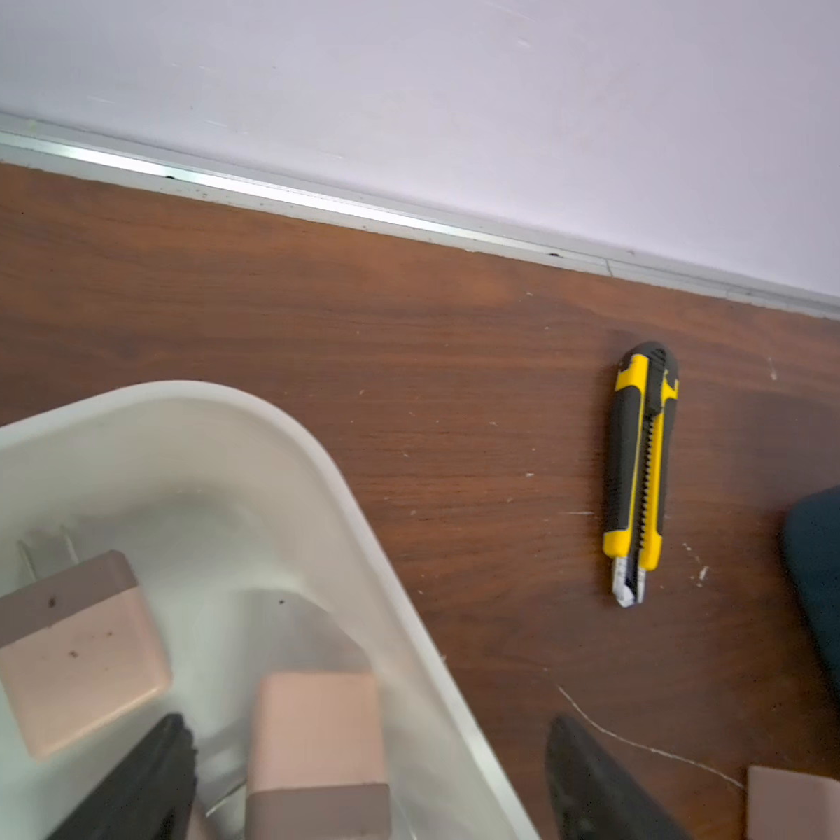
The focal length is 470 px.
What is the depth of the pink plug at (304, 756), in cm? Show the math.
Actual span ≈ 4.3 cm
Edge pixels: (250, 756), (384, 756)
Apparent span = 384 - 250 = 134 px
Distance from the camera = focal length × actual span / apparent span = 470 × 4.3 / 134 = 15.1 cm
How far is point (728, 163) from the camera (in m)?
0.307
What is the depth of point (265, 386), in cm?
22.3
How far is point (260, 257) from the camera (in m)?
0.247
